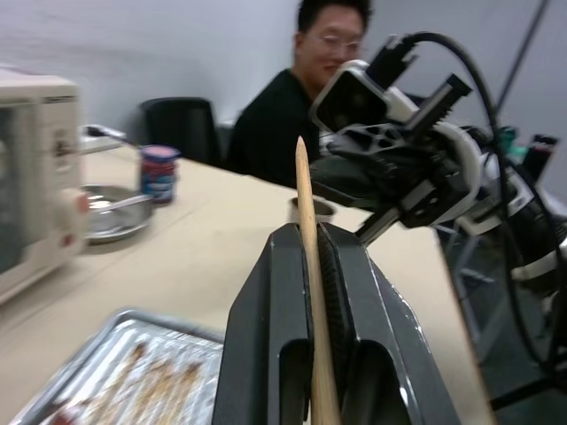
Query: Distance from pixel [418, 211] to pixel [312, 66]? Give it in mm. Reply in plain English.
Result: The distance is about 811 millimeters.
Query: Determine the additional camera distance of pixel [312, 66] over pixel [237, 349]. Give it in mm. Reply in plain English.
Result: 864 millimeters.
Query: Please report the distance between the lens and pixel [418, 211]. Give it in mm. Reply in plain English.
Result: 213 millimeters from the camera.
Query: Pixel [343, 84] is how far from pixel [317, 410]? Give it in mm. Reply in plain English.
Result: That's roughly 219 millimeters.
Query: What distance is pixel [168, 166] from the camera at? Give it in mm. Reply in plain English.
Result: Roughly 564 millimeters from the viewpoint.
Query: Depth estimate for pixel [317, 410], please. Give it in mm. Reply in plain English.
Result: 63 millimeters.
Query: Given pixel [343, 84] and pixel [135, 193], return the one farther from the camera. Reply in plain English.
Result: It's pixel [135, 193].
